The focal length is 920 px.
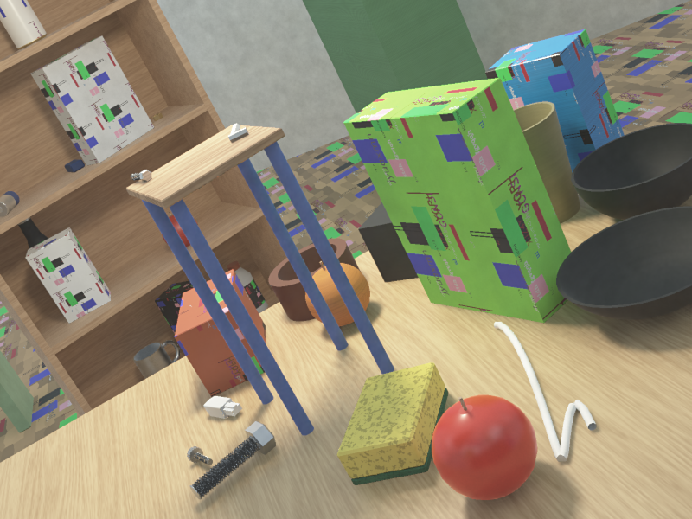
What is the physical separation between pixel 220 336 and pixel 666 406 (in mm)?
469

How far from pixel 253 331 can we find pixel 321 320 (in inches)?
6.03

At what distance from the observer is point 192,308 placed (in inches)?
39.15

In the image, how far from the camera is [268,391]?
2.973 feet

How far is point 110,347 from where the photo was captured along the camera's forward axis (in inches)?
83.66

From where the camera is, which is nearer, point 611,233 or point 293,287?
point 611,233

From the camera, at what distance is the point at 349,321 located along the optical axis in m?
0.963

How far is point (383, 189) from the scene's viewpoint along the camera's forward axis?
0.878m

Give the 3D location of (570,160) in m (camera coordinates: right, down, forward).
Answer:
(0.245, -0.108, 1.006)

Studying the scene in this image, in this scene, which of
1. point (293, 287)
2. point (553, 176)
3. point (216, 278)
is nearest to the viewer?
point (216, 278)

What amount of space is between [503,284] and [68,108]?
1256 millimetres

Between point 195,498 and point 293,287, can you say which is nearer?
point 195,498

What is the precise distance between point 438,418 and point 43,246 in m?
1.323

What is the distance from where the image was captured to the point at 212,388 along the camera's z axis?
3.187 feet

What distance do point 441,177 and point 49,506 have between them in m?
0.511

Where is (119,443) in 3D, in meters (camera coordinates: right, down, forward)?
(-0.240, 0.195, 0.979)

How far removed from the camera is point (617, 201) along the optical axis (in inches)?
33.57

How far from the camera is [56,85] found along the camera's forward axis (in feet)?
5.921

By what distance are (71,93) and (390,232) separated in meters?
1.068

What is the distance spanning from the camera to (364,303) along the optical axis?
0.961 meters

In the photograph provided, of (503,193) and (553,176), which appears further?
(553,176)

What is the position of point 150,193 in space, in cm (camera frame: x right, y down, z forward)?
(-16.2, -5.5, 76.5)

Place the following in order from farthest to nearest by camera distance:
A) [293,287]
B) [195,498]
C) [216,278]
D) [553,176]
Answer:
1. [293,287]
2. [553,176]
3. [195,498]
4. [216,278]
